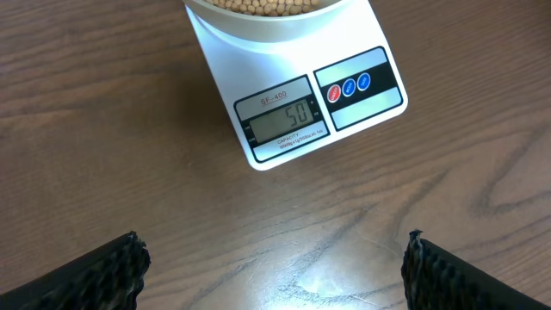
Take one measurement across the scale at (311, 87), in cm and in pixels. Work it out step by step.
Real size ≈ 15.0 cm
Opposite edges: (219, 92), (379, 26)
Size in pixels = √((379 − 219)² + (92 − 26)²) = 173 px
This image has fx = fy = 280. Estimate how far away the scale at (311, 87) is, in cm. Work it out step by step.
Distance = focal length × real size / size in pixels = 280 × 15.0 / 173 = 24.3 cm
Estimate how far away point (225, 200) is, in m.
0.242
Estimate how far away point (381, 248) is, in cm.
24.6
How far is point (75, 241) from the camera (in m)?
0.232
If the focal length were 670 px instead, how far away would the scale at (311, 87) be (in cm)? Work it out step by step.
Distance = focal length × real size / size in pixels = 670 × 15.0 / 173 = 58.1 cm
